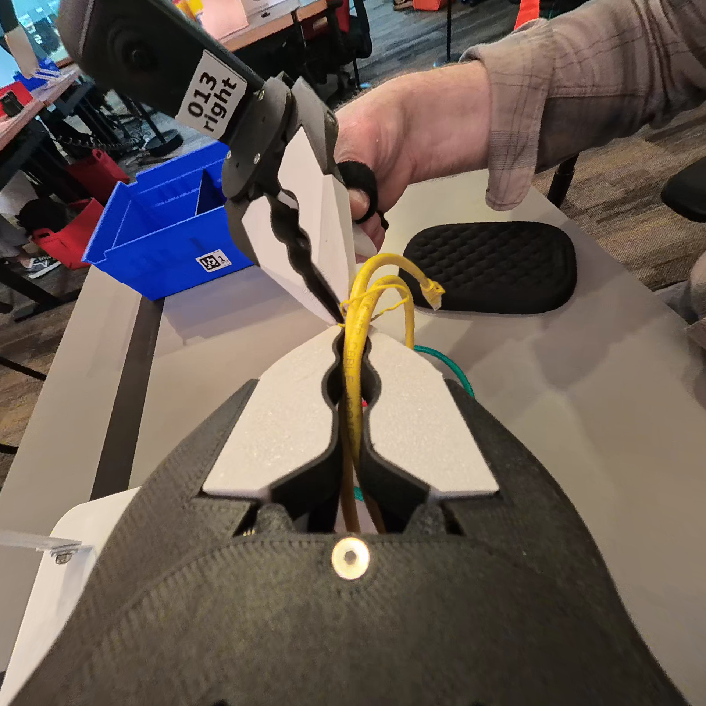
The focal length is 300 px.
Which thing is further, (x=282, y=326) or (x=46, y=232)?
(x=46, y=232)

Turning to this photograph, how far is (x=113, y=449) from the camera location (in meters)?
0.35

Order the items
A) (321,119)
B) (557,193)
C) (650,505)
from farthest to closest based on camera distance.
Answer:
(557,193) > (650,505) > (321,119)

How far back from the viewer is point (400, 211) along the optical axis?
44.2 cm

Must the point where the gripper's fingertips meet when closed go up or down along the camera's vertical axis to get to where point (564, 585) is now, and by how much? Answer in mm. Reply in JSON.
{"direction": "down", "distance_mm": 49}

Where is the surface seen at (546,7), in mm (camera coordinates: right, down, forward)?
(1252, -2237, 1916)

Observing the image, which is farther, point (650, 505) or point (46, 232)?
point (46, 232)

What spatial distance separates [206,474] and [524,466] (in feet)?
0.24

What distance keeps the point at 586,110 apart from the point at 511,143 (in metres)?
0.07

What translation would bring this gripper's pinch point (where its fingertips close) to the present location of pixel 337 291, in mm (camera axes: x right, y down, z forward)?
(-7, -17, -11)

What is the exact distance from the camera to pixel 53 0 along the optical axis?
4052mm

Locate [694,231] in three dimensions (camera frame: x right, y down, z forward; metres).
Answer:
(1.304, -0.462, 1.130)

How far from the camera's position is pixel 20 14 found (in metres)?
3.82

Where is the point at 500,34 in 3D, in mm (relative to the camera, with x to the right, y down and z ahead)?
(1224, -2647, 2461)

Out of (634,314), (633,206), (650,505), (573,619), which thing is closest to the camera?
(573,619)

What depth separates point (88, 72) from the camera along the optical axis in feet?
0.44

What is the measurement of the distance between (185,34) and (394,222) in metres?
0.33

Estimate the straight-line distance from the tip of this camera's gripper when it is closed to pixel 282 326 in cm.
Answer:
26.0

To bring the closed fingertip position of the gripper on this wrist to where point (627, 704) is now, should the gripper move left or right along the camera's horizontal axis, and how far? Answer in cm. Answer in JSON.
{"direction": "right", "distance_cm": 3.3}

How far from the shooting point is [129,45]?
0.14 meters

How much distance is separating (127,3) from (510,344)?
0.34m

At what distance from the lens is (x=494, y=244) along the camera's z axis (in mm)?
342

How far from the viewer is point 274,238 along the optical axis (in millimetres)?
158

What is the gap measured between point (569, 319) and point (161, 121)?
499.0 cm

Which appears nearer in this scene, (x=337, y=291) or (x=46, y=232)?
(x=337, y=291)

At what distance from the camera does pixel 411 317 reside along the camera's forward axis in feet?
0.61

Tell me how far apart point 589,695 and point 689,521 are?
0.27 meters
